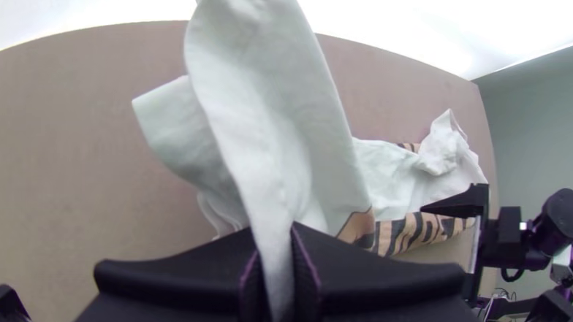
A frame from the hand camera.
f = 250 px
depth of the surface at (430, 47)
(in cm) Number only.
51.8
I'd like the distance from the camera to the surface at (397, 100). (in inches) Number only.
15.2
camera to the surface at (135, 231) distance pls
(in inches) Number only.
7.6
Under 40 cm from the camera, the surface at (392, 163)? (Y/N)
Y
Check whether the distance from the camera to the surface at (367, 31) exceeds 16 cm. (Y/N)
Y
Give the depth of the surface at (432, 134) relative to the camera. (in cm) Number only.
38.1
